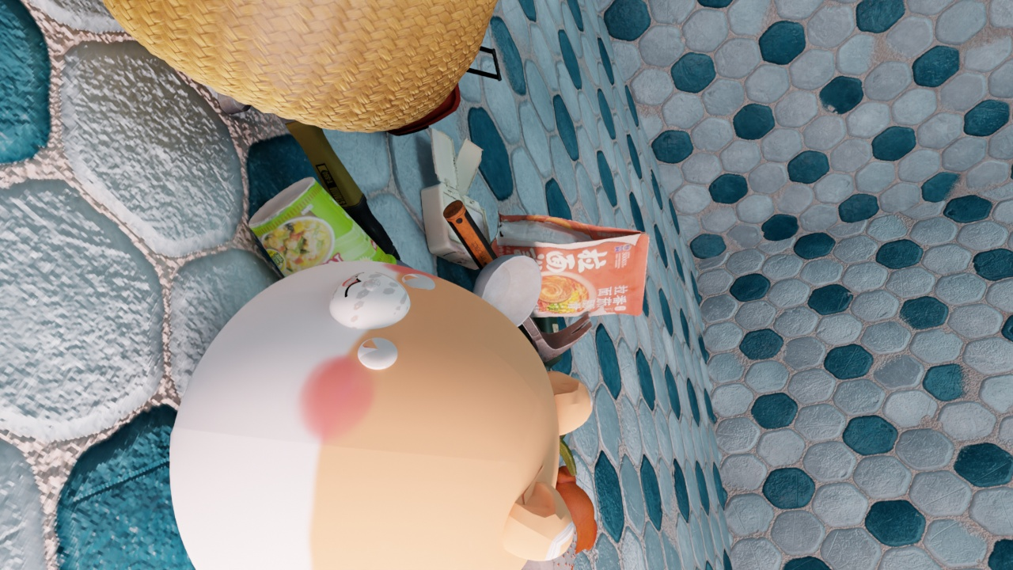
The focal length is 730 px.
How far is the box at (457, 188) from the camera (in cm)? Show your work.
Endpoints: (446, 135), (458, 264)
True size ≈ 18.3 cm
Size in pixels = √((458 - 446)² + (264 - 135)²) = 130 px
Distance = focal length · true size / size in pixels = 730 · 18.3 / 130 = 102.8 cm
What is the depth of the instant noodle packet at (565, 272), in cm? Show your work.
Endpoints: (492, 247), (648, 247)
True size ≈ 22.8 cm
Size in pixels = 648 - 492 = 156 px
Distance = focal length · true size / size in pixels = 730 · 22.8 / 156 = 106.7 cm
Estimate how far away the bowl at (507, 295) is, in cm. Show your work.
Endpoints: (485, 266), (536, 306)
True size ≈ 8.5 cm
Size in pixels = √((536 - 485)² + (306 - 266)²) = 65 px
Distance = focal length · true size / size in pixels = 730 · 8.5 / 65 = 95.5 cm
